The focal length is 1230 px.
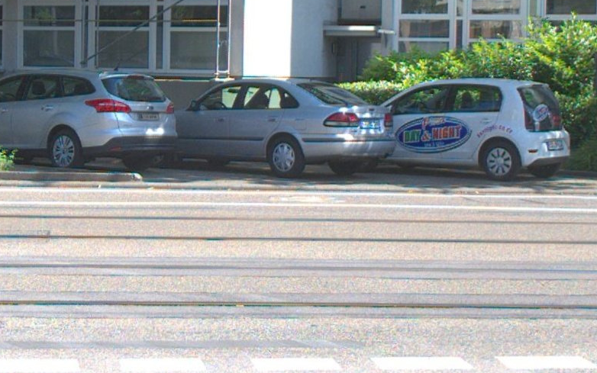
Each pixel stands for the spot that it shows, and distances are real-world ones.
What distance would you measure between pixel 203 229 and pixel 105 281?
2.99 metres

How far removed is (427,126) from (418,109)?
31 cm

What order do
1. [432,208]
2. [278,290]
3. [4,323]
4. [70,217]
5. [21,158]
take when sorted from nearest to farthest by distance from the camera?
[4,323]
[278,290]
[70,217]
[432,208]
[21,158]

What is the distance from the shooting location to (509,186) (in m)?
17.6

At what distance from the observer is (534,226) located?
41.6ft

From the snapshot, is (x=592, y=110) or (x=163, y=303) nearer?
(x=163, y=303)

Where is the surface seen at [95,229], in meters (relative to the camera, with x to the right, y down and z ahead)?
(-1.88, 0.38, 11.35)

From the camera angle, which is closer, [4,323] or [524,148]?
[4,323]

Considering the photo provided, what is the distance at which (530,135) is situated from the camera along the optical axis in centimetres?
1859

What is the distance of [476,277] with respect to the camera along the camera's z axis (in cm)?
957

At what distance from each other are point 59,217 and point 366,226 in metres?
3.07

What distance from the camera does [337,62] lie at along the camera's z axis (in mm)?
33701

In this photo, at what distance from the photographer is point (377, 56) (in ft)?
97.5

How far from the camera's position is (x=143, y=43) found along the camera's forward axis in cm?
2696

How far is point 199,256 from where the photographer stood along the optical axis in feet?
32.5

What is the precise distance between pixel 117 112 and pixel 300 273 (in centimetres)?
859

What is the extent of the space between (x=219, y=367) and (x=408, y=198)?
901cm

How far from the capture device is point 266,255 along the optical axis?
32.9 ft

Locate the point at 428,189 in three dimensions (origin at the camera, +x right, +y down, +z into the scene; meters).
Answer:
(1.75, 0.03, 17.17)

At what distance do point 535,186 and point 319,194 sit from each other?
3506 millimetres

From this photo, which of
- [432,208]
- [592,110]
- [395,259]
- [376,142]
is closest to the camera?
[395,259]

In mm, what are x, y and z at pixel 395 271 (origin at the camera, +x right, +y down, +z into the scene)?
(738, 624, 9707)

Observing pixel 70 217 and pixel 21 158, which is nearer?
pixel 70 217
